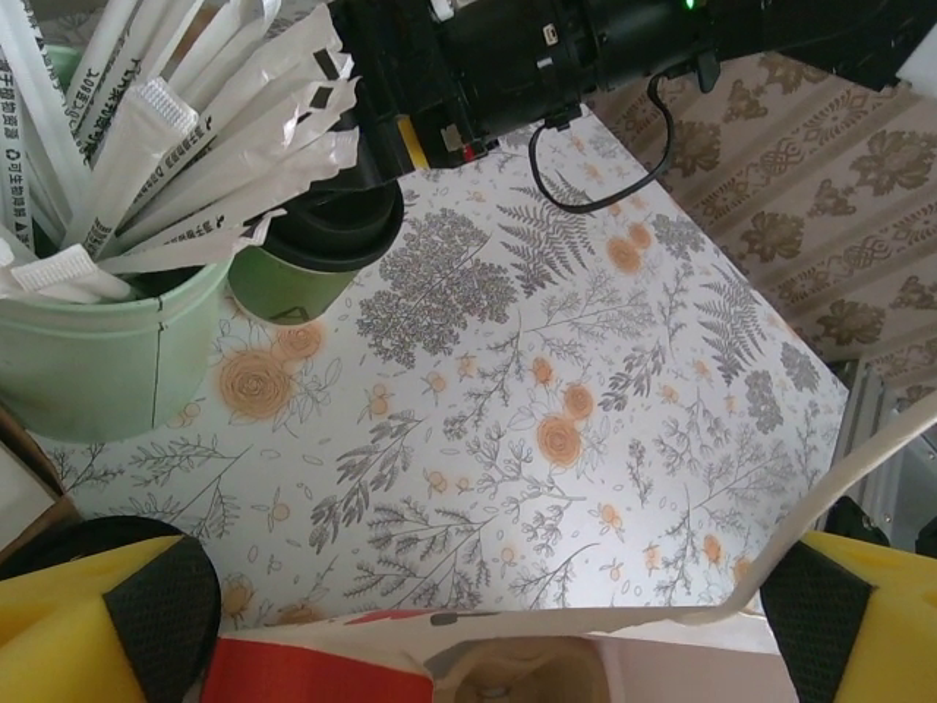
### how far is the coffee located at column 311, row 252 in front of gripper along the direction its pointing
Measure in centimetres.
19.4 cm.

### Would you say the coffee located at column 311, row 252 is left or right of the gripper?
Left.

